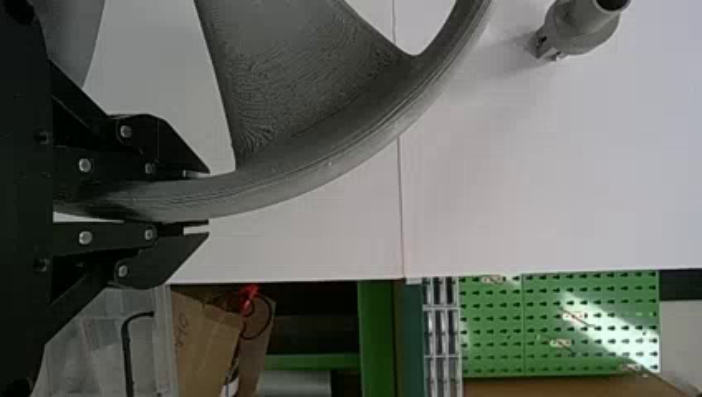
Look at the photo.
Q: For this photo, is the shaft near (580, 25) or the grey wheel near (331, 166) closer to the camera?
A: grey wheel
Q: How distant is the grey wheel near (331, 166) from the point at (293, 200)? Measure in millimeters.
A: 356
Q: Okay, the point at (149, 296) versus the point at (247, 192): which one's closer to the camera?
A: point at (247, 192)
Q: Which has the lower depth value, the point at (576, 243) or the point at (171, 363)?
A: point at (576, 243)
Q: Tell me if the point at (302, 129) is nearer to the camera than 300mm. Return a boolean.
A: true
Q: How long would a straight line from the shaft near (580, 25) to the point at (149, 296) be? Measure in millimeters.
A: 885
